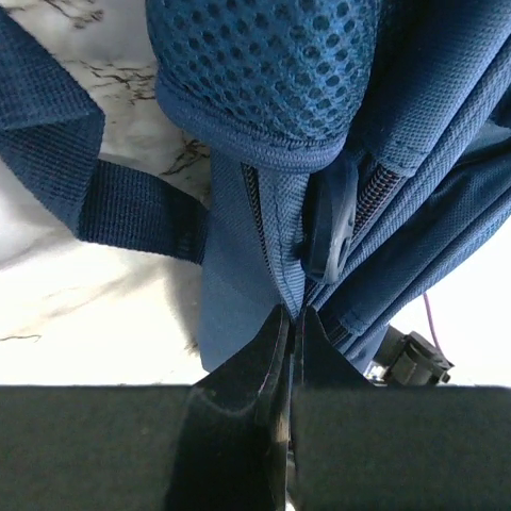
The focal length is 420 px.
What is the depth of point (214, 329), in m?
0.196
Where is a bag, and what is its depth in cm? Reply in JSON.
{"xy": [379, 133], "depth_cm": 10.2}
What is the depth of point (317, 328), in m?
0.117
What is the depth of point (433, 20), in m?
0.087
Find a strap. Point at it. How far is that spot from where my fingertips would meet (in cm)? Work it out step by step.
Where the fingertips would meet: pixel (296, 313), depth: about 14.9 cm
Strap: pixel (40, 121), depth: about 8.4 cm
Ahead = object depth - fingertip depth = 8.4 - 14.9 = -6.5 cm
Right of the fingertips: about -4.9 cm
Down from the fingertips: about -4.7 cm
Straight-line distance = sqrt(ahead^2 + right^2 + down^2) = sqrt((-6.5)^2 + (-4.9)^2 + (-4.7)^2) = 9.4 cm
